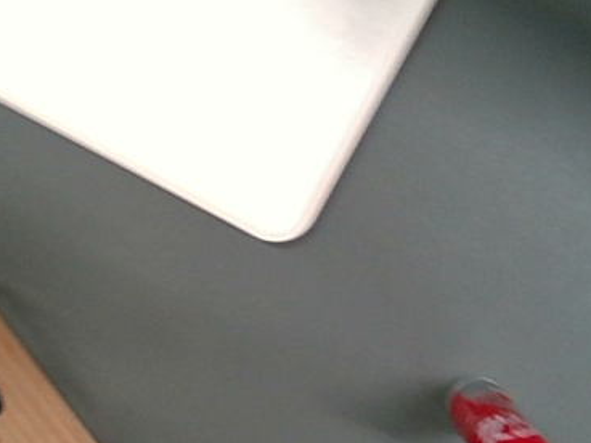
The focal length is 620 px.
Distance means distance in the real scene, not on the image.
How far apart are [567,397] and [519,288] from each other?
0.360ft

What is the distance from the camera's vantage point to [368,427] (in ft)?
1.811

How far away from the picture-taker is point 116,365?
551 millimetres

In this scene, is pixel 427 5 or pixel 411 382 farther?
pixel 411 382

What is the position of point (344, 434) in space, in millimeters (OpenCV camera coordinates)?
(45, 195, 553)

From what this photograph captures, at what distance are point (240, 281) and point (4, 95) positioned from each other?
25.8 cm

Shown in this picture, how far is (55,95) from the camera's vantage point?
20.73 inches

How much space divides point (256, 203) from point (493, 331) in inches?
9.23

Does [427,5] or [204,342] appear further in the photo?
[204,342]

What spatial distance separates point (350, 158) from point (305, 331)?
6.11 inches

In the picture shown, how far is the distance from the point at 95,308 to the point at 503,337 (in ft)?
1.189

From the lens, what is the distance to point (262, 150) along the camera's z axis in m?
0.528

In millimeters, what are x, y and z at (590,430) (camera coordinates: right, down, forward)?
(263, 187, 549)

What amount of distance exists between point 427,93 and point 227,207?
0.624ft

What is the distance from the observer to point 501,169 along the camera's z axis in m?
0.528

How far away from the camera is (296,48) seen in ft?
1.708

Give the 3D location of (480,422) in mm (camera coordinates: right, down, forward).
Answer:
(142, 155, 469)

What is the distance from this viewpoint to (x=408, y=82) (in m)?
0.522

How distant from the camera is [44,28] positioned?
522 mm

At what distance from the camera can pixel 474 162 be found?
528mm
